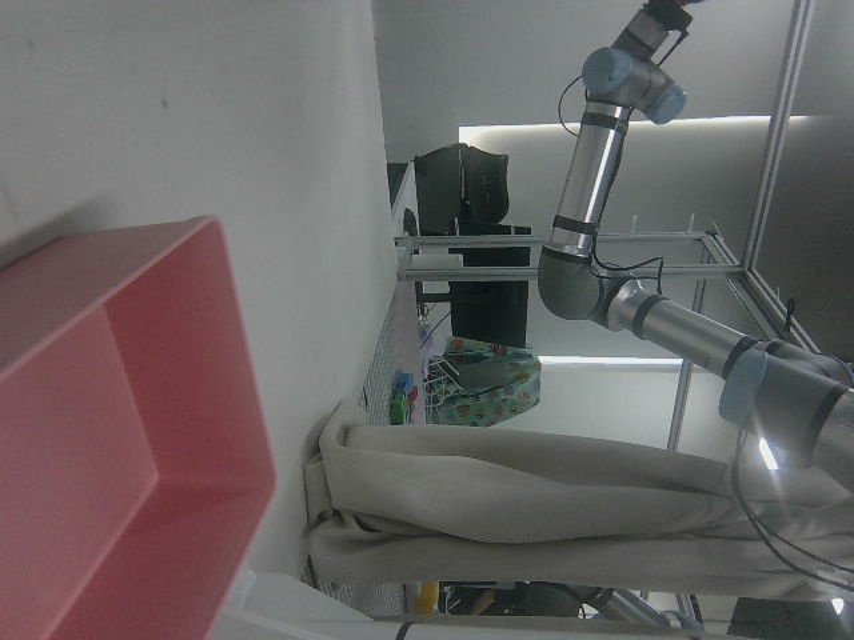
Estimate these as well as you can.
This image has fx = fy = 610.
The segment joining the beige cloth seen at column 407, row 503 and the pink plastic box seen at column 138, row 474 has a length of 44.7 centimetres.
